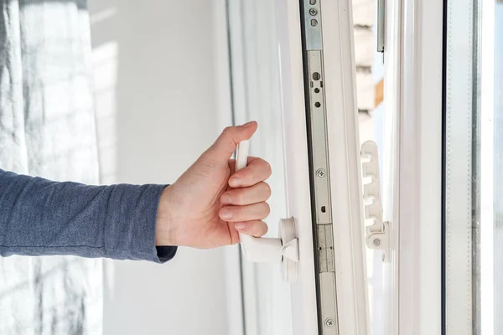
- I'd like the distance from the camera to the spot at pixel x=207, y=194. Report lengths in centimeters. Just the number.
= 87.4
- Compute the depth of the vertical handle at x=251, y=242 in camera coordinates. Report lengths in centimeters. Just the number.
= 79.7
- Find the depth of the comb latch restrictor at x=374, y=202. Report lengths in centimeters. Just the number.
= 78.5
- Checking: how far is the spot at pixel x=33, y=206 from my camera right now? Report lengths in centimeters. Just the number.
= 86.0
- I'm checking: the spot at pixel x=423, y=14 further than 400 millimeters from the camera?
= Yes.
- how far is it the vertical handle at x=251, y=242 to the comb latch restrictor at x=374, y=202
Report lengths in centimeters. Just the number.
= 13.7
